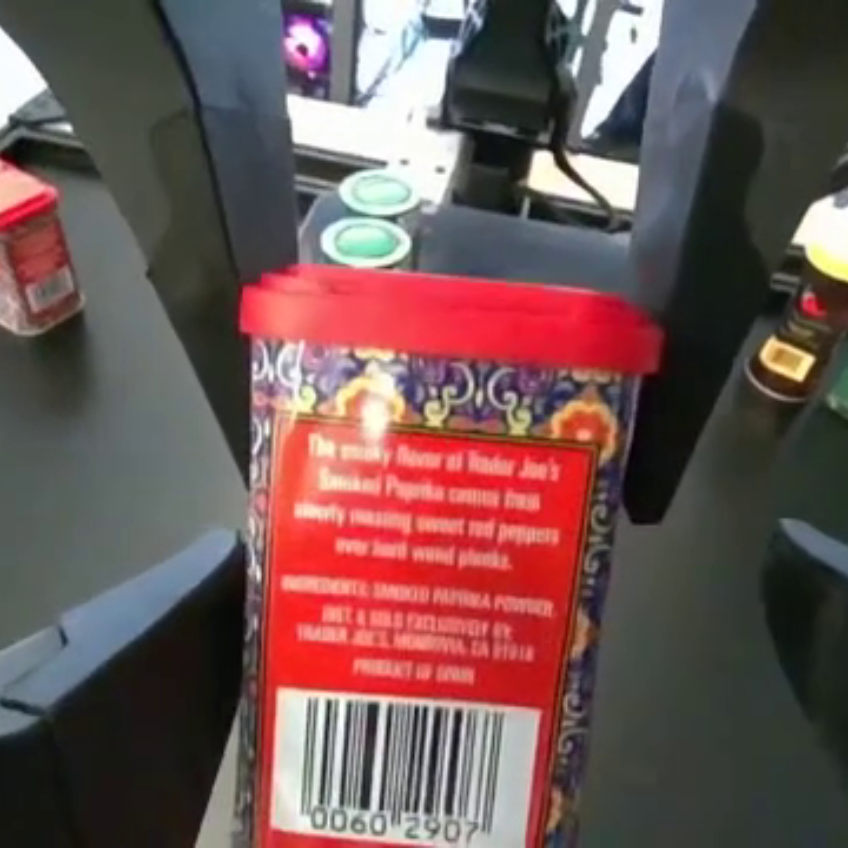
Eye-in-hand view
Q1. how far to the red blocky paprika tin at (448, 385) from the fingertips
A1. 1.7 inches.

